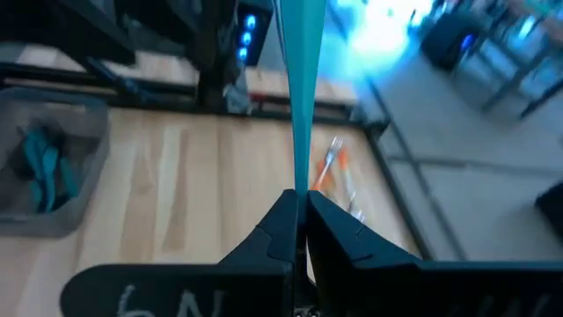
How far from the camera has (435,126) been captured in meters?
2.44

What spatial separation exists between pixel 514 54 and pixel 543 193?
136.6cm

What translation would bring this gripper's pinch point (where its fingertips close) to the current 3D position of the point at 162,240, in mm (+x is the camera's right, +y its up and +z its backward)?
(-178, -100, -300)

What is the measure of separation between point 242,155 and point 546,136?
3.66 m

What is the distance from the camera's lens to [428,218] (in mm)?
1749

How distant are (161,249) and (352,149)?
0.44 metres

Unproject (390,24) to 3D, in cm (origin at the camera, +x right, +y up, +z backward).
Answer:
(141.2, 171.1, -366.2)

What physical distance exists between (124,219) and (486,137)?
3.02 meters

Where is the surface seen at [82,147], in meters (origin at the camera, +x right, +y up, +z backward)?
(-0.321, 0.017, -0.462)

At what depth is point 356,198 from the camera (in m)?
0.56

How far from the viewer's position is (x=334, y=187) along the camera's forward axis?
56.5 centimetres

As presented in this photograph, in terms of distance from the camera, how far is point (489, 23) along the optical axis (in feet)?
9.42

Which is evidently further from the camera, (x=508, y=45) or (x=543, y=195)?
(x=508, y=45)

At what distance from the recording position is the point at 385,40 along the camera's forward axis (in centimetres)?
328.1

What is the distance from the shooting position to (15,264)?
1.121ft

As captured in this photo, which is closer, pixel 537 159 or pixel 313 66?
pixel 313 66

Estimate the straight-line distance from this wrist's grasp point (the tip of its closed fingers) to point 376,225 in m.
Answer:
0.47

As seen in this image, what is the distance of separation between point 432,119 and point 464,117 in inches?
17.52

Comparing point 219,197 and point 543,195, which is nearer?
point 219,197

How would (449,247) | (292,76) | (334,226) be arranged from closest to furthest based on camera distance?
(334,226) < (292,76) < (449,247)

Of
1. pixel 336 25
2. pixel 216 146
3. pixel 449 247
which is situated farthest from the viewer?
pixel 336 25

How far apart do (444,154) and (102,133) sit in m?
2.36

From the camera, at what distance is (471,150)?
2371 mm

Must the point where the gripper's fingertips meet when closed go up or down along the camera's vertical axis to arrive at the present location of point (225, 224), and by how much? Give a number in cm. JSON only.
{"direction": "down", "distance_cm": 8.6}

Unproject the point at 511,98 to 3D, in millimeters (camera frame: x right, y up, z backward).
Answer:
(2382, 613, -2925)

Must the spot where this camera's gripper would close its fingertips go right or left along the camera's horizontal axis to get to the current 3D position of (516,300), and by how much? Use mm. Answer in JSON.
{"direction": "right", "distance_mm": 20}

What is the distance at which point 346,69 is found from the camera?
2.61m
